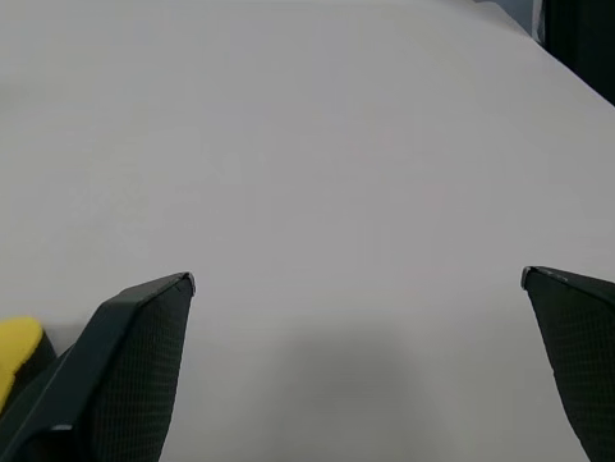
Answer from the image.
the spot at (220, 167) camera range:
219 millimetres
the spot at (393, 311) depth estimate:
160 millimetres
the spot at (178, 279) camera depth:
98 millimetres
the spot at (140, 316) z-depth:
73 millimetres
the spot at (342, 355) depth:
145 millimetres
